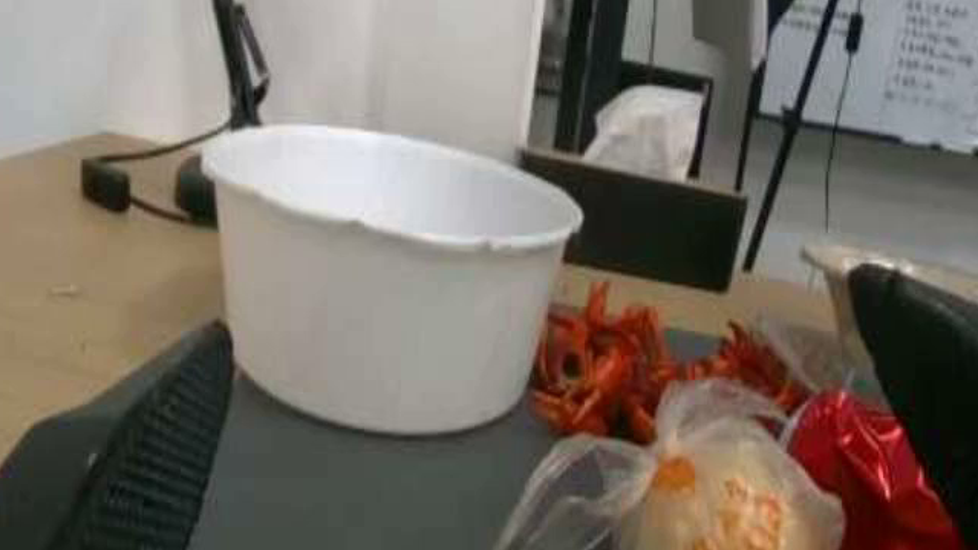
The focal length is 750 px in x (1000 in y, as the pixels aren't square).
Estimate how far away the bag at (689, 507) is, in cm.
29.2
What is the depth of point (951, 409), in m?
0.093
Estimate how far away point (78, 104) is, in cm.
85.9
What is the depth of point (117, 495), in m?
0.082
